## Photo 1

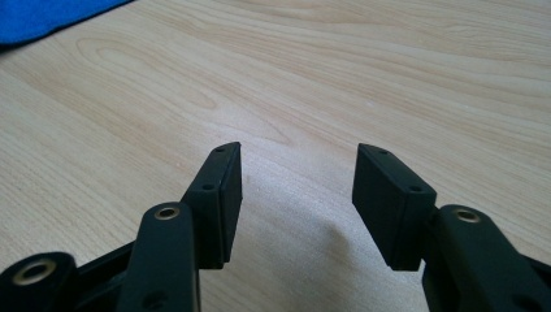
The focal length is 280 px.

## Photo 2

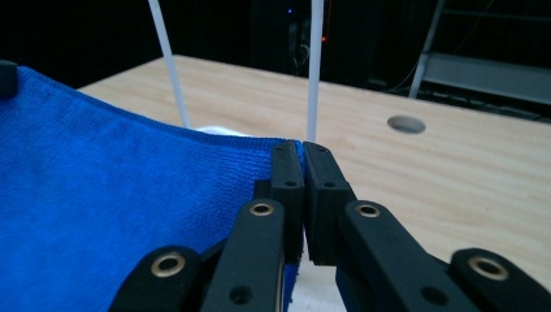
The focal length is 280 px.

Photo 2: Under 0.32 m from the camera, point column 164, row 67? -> no
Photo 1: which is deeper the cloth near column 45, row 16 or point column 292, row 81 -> cloth near column 45, row 16
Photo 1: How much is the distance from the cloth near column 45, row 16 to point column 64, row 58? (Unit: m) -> 0.060
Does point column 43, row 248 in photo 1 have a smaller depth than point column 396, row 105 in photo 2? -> yes
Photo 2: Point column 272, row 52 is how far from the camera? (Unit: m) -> 1.624
